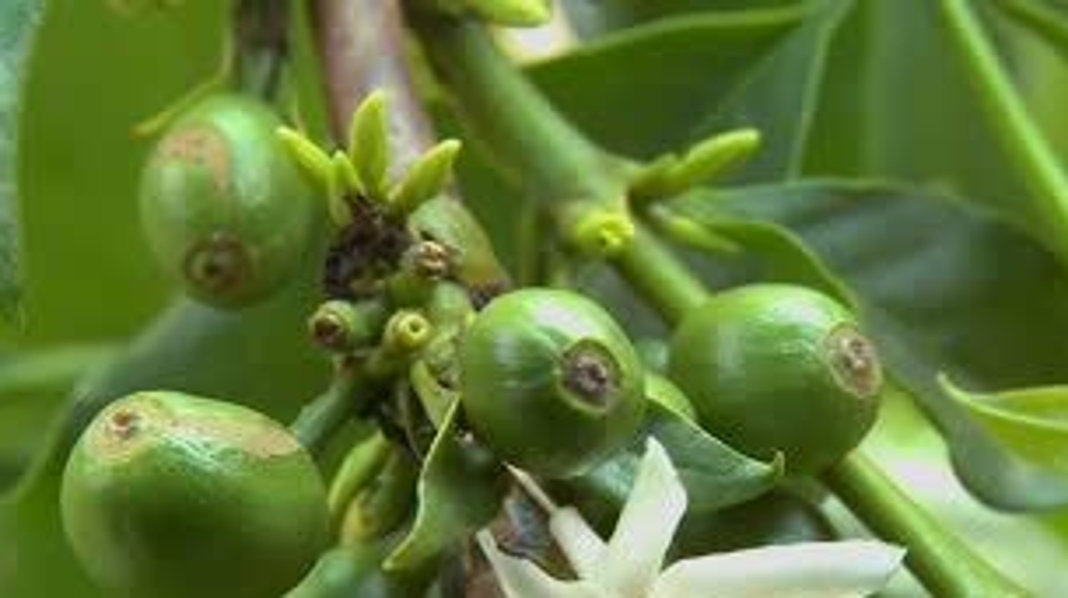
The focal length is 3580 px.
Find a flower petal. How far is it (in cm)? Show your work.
Position in the image: (779, 575)
Edges: (660, 589), (901, 561)
Span in pixels = sqrt((901 - 660)**2 + (589 - 561)**2) = 243 px
Real span ~ 1.3 cm
Depth = focal length * real span / span in pixels = 3580 * 1.3 / 243 = 19.2 cm
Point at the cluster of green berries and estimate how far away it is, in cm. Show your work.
Position in the image: (491, 368)
Edges: (78, 445), (877, 375)
Span in pixels = sqrt((877 - 78)**2 + (445 - 375)**2) = 802 px
Real span ~ 4.2 cm
Depth = focal length * real span / span in pixels = 3580 * 4.2 / 802 = 18.7 cm
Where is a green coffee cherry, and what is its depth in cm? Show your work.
Position in the image: (194, 505)
Edges: (64, 477), (327, 533)
Span in pixels = sqrt((327 - 64)**2 + (533 - 477)**2) = 269 px
Real span ~ 1.4 cm
Depth = focal length * real span / span in pixels = 3580 * 1.4 / 269 = 18.6 cm
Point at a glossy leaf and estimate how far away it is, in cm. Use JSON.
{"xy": [926, 302], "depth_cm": 23.7}
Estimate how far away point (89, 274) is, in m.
0.32
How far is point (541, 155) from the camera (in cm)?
21.6
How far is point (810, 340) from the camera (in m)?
0.19
